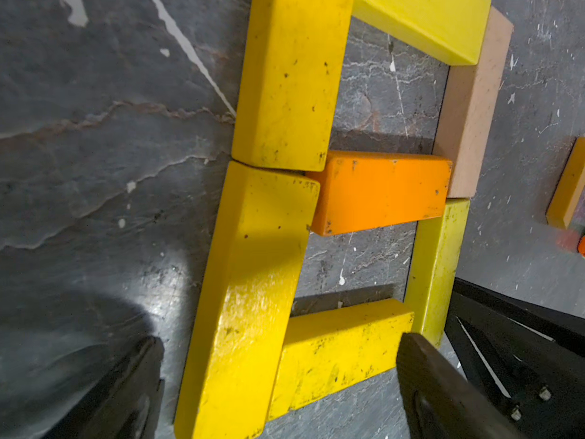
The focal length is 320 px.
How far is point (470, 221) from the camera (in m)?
0.220
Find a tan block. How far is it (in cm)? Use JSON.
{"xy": [473, 81], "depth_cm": 15.5}
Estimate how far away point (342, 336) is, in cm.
13.4
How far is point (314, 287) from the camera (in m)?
0.138
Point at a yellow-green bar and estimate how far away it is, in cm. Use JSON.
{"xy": [439, 233], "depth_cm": 16.6}
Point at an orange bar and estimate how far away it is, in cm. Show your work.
Pixel: (379, 190)
Opposite edges: (376, 152), (385, 225)
Size in pixels = sqrt((385 - 376)^2 + (225 - 152)^2) = 74 px
Physical size: about 3.0 cm
Distance from the camera = focal length * physical size / size in pixels = 320 * 3.0 / 74 = 13.0 cm
